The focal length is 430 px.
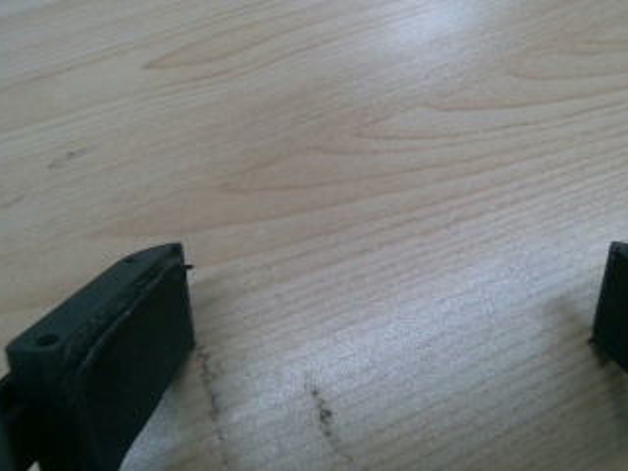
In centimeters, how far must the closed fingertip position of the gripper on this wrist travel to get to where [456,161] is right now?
3.5

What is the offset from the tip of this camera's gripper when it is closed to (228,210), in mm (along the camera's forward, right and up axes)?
(2, -40, 14)

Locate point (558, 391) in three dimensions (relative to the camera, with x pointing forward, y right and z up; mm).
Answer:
(87, 52, -33)

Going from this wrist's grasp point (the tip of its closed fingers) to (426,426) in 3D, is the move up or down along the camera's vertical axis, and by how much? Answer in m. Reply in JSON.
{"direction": "down", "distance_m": 0.032}

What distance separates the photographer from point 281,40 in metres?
0.142

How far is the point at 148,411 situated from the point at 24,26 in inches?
5.89

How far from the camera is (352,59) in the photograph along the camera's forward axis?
136 millimetres

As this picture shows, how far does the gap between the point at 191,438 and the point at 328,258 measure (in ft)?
0.162

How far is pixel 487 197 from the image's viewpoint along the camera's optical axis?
10.9cm

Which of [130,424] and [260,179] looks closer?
[130,424]

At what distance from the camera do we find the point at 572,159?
11.3 cm

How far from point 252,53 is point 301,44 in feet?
0.054

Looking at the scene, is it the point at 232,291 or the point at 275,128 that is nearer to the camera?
the point at 232,291

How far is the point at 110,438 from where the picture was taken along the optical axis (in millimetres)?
64

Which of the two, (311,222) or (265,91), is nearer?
(311,222)

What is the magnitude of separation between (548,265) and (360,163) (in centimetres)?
5.5

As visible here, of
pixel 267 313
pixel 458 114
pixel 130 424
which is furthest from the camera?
pixel 458 114

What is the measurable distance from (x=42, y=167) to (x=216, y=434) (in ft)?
0.296

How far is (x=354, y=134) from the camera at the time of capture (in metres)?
0.122

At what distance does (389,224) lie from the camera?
10.8 centimetres

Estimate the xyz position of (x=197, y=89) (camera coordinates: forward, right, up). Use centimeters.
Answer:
(13.5, -3.6, 4.5)

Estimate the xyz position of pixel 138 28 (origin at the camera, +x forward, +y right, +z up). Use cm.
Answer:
(15.0, -6.0, 7.1)

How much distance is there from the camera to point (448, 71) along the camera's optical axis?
13.1cm

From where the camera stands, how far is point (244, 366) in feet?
0.314

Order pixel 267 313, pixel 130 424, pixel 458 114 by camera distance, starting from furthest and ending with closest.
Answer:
1. pixel 458 114
2. pixel 267 313
3. pixel 130 424

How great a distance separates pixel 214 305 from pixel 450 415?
58 millimetres

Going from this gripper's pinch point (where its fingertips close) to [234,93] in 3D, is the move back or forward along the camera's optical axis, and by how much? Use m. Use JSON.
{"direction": "forward", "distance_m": 0.021}
